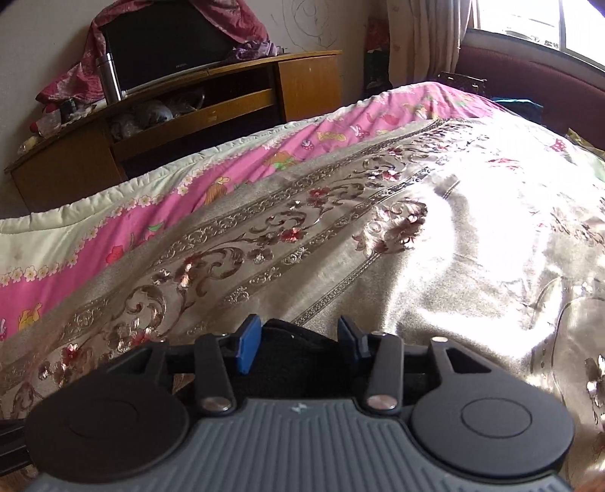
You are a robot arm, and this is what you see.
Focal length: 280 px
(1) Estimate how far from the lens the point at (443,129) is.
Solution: 49.0 cm
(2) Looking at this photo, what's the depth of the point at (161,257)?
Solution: 27.2 cm
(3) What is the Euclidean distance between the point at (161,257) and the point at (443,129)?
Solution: 56.8 cm
